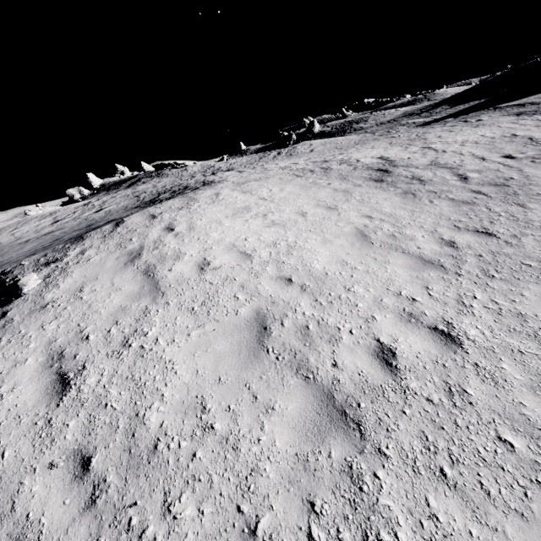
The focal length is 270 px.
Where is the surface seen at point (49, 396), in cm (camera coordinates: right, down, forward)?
(-322, 184, 394)

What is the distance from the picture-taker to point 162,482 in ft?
9.75

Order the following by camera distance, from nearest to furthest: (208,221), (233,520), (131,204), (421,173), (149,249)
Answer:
1. (233,520)
2. (149,249)
3. (208,221)
4. (421,173)
5. (131,204)

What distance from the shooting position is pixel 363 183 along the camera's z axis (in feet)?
38.7

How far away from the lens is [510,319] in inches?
172

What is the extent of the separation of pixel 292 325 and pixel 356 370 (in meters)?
1.24

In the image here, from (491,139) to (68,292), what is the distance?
2077 centimetres

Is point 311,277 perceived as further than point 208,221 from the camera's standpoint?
No

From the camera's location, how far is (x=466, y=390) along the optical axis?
3.48 meters

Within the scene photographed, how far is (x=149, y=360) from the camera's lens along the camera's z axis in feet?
14.0

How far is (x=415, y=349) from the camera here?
404 cm

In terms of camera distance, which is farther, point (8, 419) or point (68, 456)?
point (8, 419)

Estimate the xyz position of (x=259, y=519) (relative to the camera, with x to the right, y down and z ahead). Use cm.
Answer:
(-10, 243, 264)

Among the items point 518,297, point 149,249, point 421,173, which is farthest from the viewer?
point 421,173

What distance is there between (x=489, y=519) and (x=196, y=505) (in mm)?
2807

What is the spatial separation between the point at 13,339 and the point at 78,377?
1.96 meters

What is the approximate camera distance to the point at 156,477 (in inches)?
119

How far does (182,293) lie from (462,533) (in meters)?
5.10

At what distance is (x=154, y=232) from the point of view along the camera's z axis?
7930 millimetres

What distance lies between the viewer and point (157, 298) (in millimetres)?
5492

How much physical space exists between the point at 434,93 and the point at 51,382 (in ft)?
296

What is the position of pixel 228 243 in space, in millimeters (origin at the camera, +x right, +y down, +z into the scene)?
(-1097, -698, 7090)
